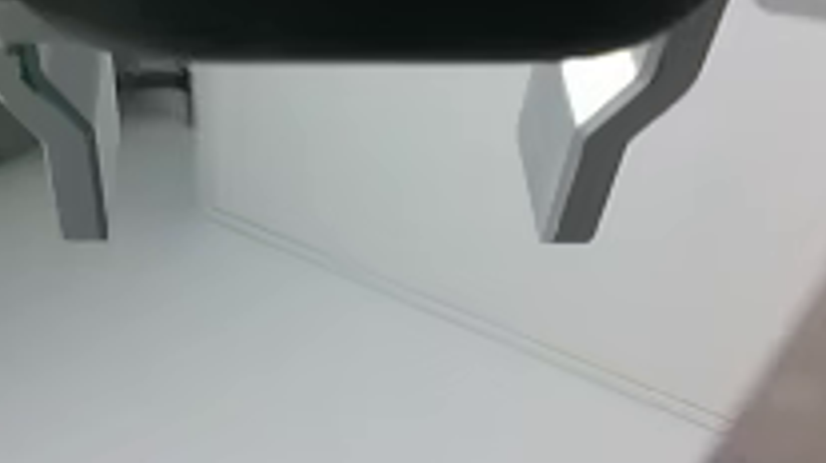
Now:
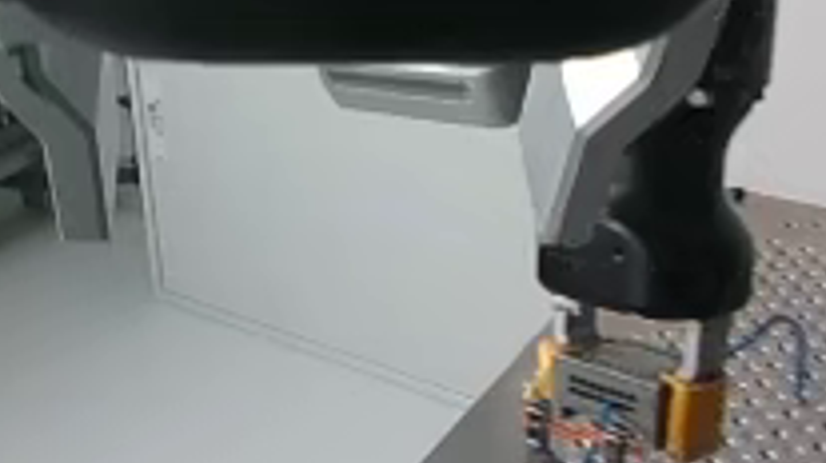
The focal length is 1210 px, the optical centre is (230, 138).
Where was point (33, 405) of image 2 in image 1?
[73, 318]
